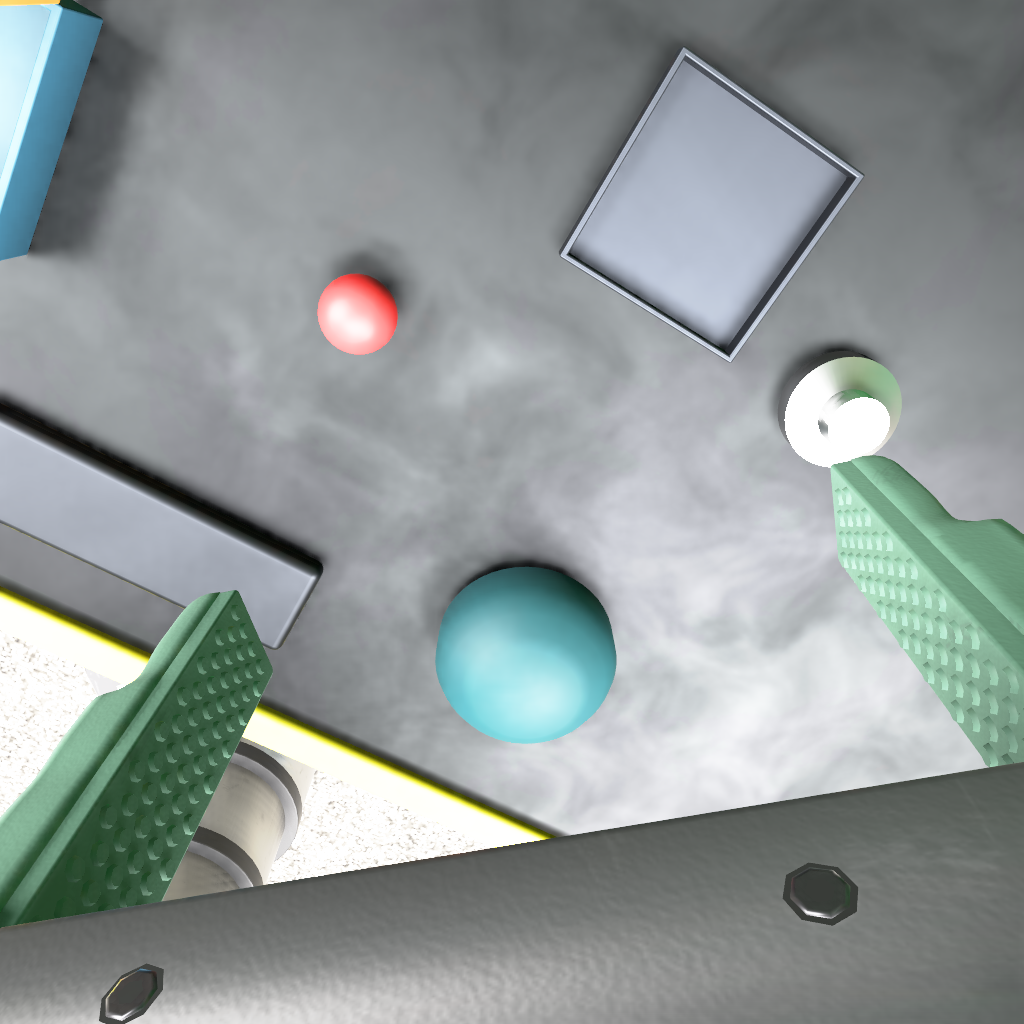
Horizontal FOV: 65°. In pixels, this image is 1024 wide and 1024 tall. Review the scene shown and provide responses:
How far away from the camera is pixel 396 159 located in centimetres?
35.8

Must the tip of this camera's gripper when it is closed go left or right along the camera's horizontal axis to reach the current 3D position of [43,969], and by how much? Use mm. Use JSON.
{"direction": "left", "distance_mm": 41}

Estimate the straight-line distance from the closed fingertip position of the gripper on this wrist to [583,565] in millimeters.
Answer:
293

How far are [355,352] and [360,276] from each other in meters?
0.033

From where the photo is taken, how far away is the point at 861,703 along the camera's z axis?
0.480 meters

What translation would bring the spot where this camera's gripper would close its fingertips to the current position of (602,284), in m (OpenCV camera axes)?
(0.039, -0.119, 0.228)

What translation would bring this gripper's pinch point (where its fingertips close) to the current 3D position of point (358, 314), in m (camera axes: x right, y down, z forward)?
(-0.071, -0.098, 0.200)

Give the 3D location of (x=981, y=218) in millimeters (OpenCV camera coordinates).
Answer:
(213, -133, 367)

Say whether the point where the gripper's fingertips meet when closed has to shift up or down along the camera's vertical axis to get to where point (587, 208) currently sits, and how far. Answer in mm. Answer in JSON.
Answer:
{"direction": "up", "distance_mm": 145}

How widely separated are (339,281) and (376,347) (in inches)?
1.28

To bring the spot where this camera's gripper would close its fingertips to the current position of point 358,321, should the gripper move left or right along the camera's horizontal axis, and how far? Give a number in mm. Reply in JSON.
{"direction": "left", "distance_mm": 71}

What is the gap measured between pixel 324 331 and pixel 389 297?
3.3 centimetres

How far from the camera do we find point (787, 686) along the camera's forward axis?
475 mm

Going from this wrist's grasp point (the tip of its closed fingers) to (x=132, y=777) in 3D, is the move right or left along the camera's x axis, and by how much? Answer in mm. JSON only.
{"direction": "left", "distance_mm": 57}

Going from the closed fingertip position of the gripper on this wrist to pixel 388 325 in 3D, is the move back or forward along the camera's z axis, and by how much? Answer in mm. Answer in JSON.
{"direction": "forward", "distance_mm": 209}

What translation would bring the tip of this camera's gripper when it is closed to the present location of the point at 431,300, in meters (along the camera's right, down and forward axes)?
(-0.042, -0.112, 0.231)

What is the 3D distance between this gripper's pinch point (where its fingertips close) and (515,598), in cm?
26.9

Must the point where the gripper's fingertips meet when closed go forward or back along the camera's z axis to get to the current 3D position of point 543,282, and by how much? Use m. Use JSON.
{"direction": "forward", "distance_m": 0.228}

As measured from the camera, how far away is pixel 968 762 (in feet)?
1.632

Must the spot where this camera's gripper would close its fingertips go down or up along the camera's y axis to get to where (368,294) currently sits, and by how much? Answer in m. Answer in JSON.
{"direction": "up", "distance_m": 0.107}
